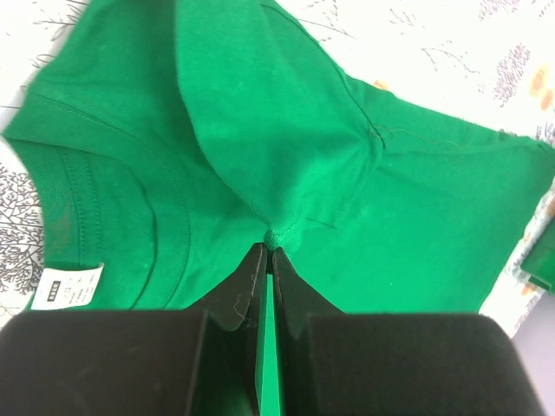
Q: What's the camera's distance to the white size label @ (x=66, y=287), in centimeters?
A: 18.2 centimeters
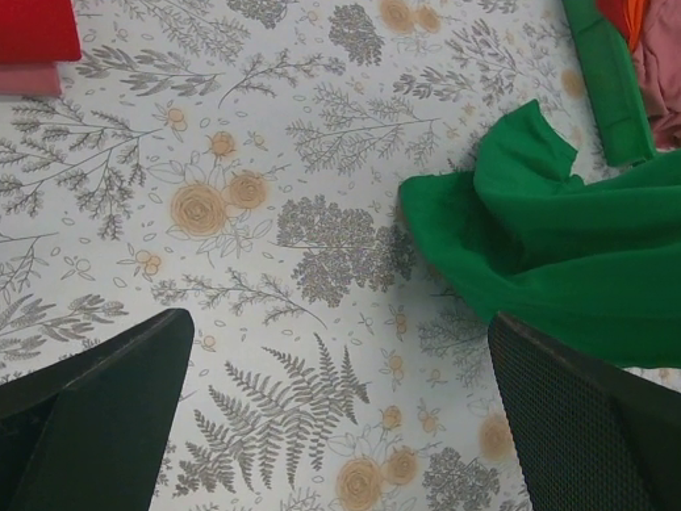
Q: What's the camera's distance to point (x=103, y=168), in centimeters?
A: 34.0 centimeters
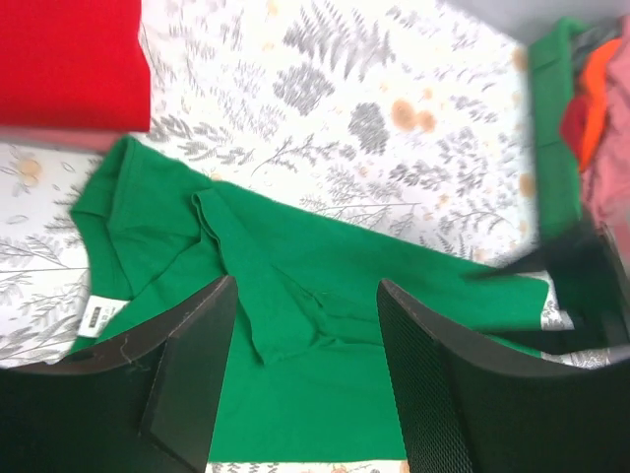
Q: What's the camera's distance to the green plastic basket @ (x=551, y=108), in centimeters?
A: 57.9 centimeters
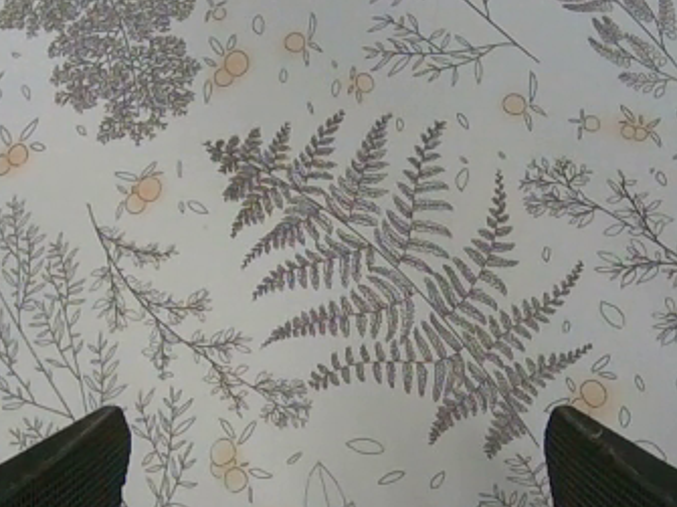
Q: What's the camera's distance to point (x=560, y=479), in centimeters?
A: 13.8 centimeters
